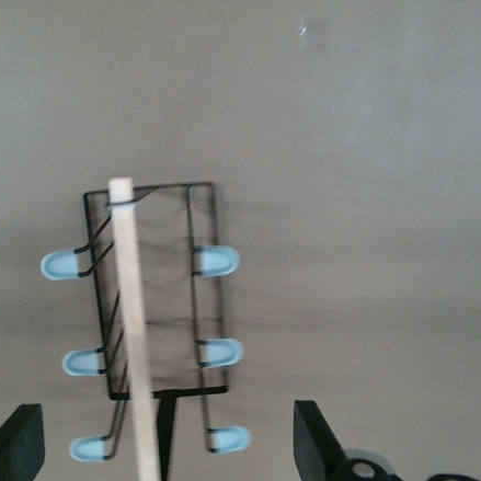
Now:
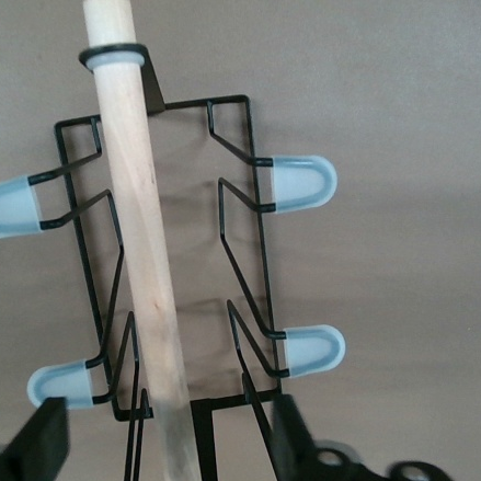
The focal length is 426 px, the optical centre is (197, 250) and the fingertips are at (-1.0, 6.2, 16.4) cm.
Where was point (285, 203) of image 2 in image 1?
[207, 271]
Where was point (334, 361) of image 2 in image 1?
[233, 360]
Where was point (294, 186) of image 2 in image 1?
[212, 263]
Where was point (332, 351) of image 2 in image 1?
[232, 354]
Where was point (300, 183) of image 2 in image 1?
[216, 261]
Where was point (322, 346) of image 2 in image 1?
[226, 351]
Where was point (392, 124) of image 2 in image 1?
[314, 205]
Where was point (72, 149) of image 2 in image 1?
[94, 209]
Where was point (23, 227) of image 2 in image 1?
[69, 275]
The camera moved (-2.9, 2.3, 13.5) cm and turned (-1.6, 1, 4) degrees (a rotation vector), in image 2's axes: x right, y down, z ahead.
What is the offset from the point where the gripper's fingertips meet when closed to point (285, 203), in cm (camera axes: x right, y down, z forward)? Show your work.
Match in image 1: (207, 271)
Lens distortion: small
Without the rotation = (207, 271) rotated by (1.6, -1, -4) degrees = (201, 259)
Shift in x = 201 - 285 = -84 px
Pixels from centre = 201 - 197 = 4 px
Depth = (focal length × move right - pixels from centre × move ahead) / shift = (426 × (-2.9) - 4 × 13.5) / (-84) = (-1235.4 - 54) / (-84) = -1289.4 / (-84) = 15.4 cm
Right of the camera = (x - centre x) × depth / focal length = (285 - 197) × 15.4 / 426 = 3.2 cm
Down from the camera = (y - centre y) × depth / focal length = (203 - 250) × 15.4 / 426 = -1.7 cm
From the fingertips = (right, down, depth) - fingertips = (3.2, -1.7, 15.4) - (-1.0, 6.2, 16.4) = (4.2, -7.9, -1.0) cm
Between the fingers? no
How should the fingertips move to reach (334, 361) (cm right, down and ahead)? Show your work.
Match in image 1: (233, 360)
Lens distortion: small
Without the rotation = (233, 360) rotated by (1.6, -1, -4) degrees = (232, 345)
Shift in x = 232 - 334 = -102 px
Pixels from centre = 232 - 197 = 35 px
Depth = (focal length × move right - pixels from centre × move ahead) / shift = (426 × (-2.9) - 35 × 13.5) / (-102) = (-1235.4 - 472.5) / (-102) = -1707.9 / (-102) = 16.7 cm
Right of the camera = (x - centre x) × depth / focal length = (334 - 197) × 16.7 / 426 = 5.4 cm
Down from the camera = (y - centre y) × depth / focal length = (361 - 250) × 16.7 / 426 = 4.4 cm
From the fingertips = (right, down, depth) - fingertips = (5.4, 4.4, 16.7) - (-1.0, 6.2, 16.4) = (6.4, -1.8, 0.3) cm
Between the fingers? no
